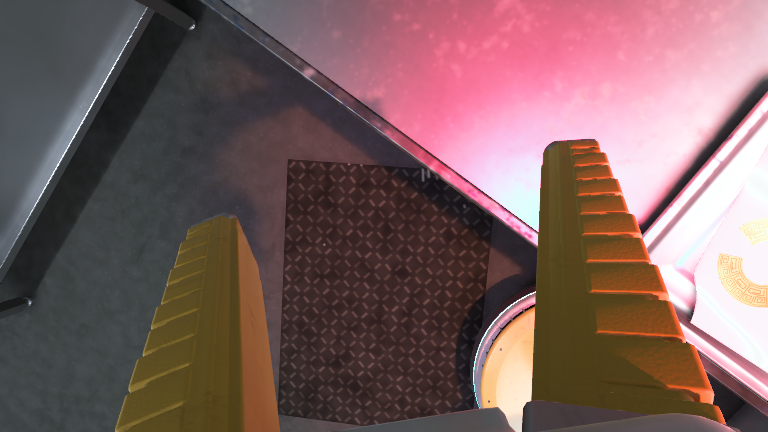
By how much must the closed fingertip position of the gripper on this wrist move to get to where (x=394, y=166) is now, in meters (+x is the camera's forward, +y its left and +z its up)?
(0.994, -0.027, 0.138)

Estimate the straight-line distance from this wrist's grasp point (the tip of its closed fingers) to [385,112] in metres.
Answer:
0.252

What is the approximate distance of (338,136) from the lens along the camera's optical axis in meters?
1.170

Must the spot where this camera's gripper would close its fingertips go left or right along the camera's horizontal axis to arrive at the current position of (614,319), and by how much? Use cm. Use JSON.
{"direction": "right", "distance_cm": 3.7}

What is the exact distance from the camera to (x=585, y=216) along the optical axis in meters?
0.101

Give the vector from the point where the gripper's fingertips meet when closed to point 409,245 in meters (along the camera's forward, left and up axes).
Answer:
(1.011, -0.071, -0.088)

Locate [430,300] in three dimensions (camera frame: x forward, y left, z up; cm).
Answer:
(119.2, -13.6, -24.7)

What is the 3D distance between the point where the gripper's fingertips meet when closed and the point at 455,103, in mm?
256

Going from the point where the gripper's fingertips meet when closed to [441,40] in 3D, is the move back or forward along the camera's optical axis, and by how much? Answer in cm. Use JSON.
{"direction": "forward", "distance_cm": 21.9}

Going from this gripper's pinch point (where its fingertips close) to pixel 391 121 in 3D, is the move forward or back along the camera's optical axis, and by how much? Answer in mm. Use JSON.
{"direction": "forward", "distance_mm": 233}

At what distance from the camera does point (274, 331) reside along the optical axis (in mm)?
1261

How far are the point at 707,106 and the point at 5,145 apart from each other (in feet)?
4.781

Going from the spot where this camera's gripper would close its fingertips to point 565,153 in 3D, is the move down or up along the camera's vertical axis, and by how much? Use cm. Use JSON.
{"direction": "up", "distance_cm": 1.9}

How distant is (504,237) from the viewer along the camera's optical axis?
3.783 feet

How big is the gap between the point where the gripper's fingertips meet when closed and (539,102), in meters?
0.279

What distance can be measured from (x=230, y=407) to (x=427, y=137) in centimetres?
35.0

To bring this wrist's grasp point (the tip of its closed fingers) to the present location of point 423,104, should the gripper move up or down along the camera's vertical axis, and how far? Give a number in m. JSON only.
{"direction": "up", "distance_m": 0.105}

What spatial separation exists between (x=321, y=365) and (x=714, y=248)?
1092mm

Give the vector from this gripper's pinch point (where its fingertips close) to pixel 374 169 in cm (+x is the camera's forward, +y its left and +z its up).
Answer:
(99.6, 3.0, 13.0)

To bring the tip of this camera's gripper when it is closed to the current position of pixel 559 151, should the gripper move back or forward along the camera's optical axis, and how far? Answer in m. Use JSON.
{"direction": "back", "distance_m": 0.025}
